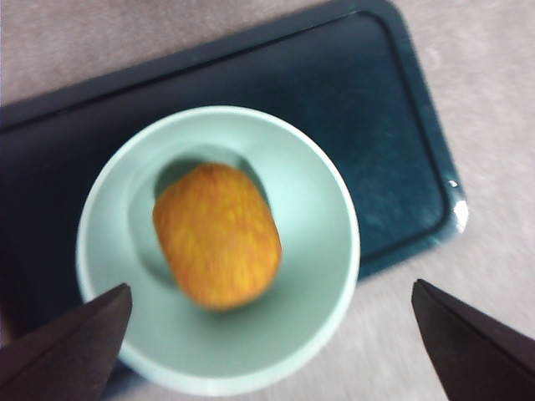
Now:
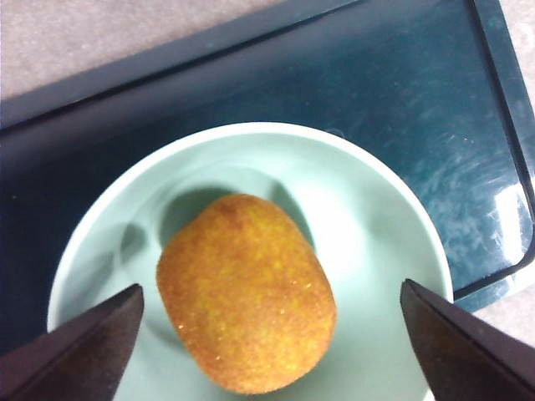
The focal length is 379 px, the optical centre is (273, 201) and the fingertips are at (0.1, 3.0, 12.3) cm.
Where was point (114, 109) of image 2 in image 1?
[121, 104]
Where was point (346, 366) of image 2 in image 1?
[286, 293]
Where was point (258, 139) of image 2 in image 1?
[230, 119]
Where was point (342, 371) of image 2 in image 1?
[282, 296]
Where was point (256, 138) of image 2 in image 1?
[227, 121]
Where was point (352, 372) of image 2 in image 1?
[290, 297]
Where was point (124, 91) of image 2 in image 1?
[129, 90]
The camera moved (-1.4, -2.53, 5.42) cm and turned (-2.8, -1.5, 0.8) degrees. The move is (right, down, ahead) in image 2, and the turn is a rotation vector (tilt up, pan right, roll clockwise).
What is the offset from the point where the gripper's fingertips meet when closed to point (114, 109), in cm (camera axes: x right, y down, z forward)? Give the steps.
Same point in image 1: (121, 104)
Lens distortion: small
Corrected for the turn = (121, 104) rotated by (2.8, 1.5, -0.8) degrees = (129, 87)
Shift in y = 87 - 109 = -22 px
Pixels from centre = 87 - 201 = -114 px
Depth = (focal length × move down - pixels from centre × move ahead) / shift = (379 × (-2.53) - (-114) × 5.42) / (-22) = (-958.87 - (-617.88)) / (-22) = -340.99 / (-22) = 15.5 cm
Right of the camera = (x - centre x) × depth / focal length = (114 - 273) × 15.5 / 379 = -6.5 cm
Down from the camera = (y - centre y) × depth / focal length = (109 - 201) × 15.5 / 379 = -3.8 cm
Offset = (right, down, depth) - fingertips = (-6.5, -3.8, 15.5) - (0.1, 3.0, 12.3) = (-6.6, -6.8, 3.2) cm
Between the fingers? no
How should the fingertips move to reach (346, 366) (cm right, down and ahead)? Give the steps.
Same point in image 1: (286, 293)
Lens distortion: small
Corrected for the turn = (286, 293) rotated by (2.8, 1.5, -0.8) degrees = (297, 273)
Shift in y = 273 - 366 = -93 px
Pixels from centre = 273 - 201 = 72 px
Depth = (focal length × move down - pixels from centre × move ahead) / shift = (379 × (-2.53) - 72 × 5.42) / (-93) = (-958.87 - 390.24) / (-93) = -1349.11 / (-93) = 14.5 cm
Right of the camera = (x - centre x) × depth / focal length = (346 - 273) × 14.5 / 379 = 2.8 cm
Down from the camera = (y - centre y) × depth / focal length = (366 - 201) × 14.5 / 379 = 6.3 cm
Offset = (right, down, depth) - fingertips = (2.8, 6.3, 14.5) - (0.1, 3.0, 12.3) = (2.7, 3.3, 2.2) cm
Between the fingers? no
